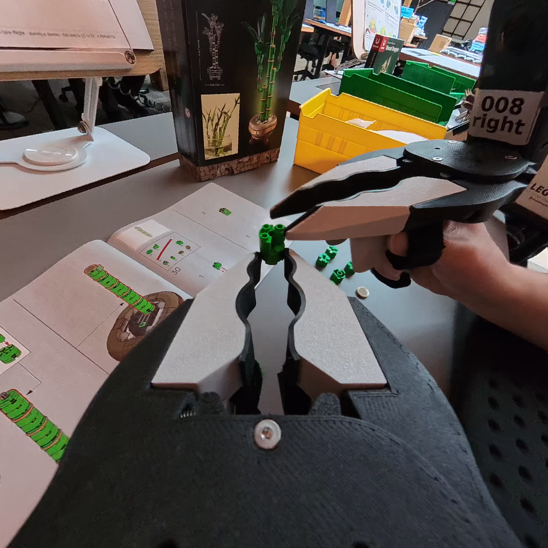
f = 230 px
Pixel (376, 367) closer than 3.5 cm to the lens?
no
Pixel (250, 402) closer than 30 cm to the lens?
yes
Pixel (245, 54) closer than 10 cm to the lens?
no
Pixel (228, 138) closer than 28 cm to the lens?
no
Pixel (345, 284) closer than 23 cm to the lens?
no
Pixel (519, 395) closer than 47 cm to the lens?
yes
